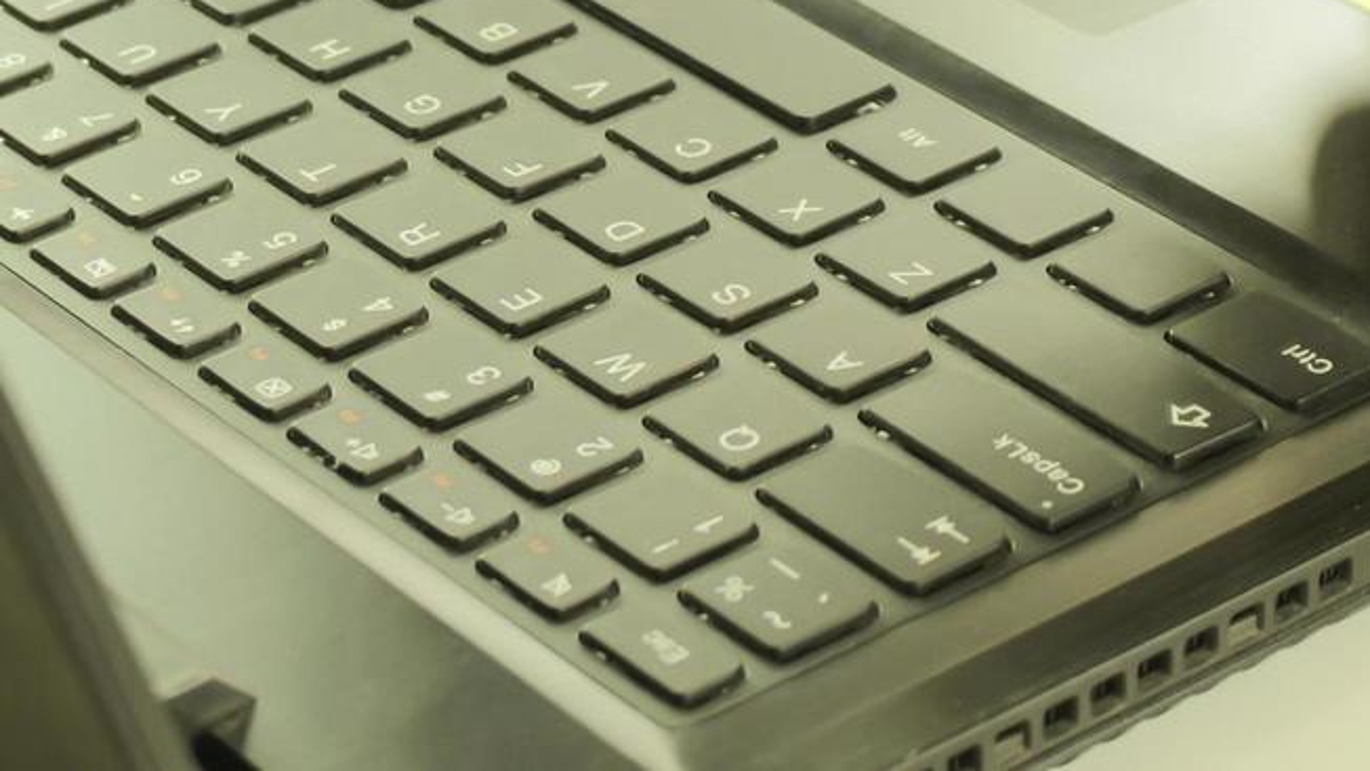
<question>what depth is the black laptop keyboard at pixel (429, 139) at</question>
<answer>70.3 cm.</answer>
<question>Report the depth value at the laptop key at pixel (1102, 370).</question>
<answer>65.4 cm.</answer>
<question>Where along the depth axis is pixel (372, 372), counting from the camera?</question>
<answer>65.7 cm.</answer>
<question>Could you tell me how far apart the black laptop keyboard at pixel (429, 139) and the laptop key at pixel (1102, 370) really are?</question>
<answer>10.4 cm.</answer>
